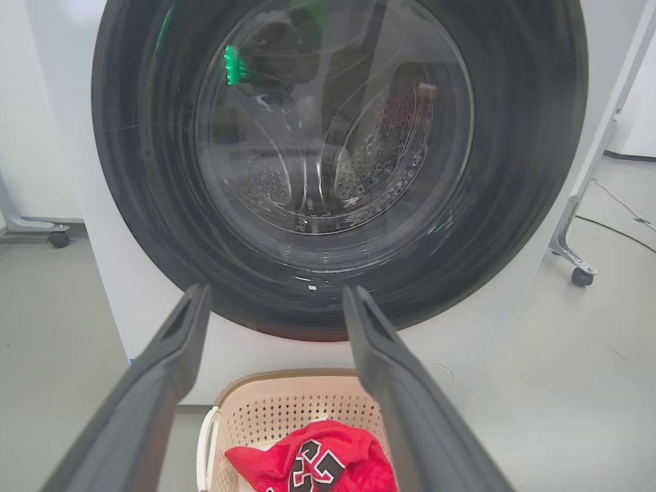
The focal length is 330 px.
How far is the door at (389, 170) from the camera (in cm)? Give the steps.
Actual size ~ 46.9 cm
Endpoints: (103, 170), (567, 170)
Apparent size = 567 - 103 = 464 px
Distance from the camera = focal length * actual size / apparent size = 330 * 46.9 / 464 = 33.4 cm
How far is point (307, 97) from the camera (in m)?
0.37
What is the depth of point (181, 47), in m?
0.31
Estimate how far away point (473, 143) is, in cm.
35.1
